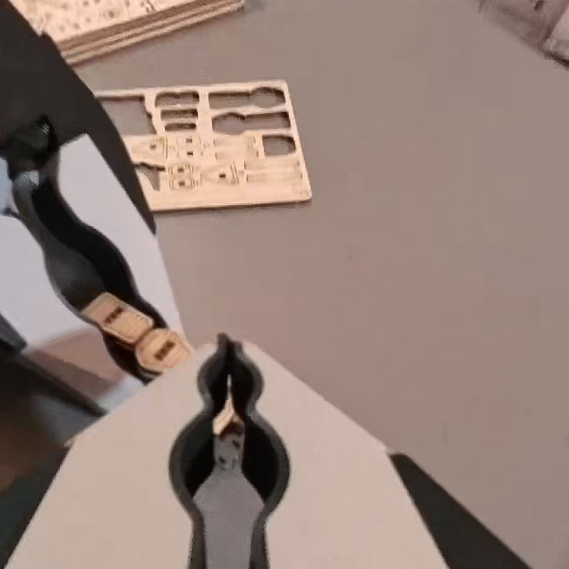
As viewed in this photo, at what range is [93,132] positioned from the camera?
19.7 cm

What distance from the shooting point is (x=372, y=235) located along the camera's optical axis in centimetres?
28.1

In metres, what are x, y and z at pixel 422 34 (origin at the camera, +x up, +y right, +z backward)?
(0.143, 0.079, -0.387)

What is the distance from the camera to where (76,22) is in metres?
0.34

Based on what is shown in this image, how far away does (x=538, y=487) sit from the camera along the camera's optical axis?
8.21 inches

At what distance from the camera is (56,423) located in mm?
204

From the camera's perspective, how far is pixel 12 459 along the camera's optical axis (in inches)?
7.57

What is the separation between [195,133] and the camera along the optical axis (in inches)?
12.24

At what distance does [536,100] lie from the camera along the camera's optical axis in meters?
0.35

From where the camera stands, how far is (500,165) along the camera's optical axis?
32.0cm
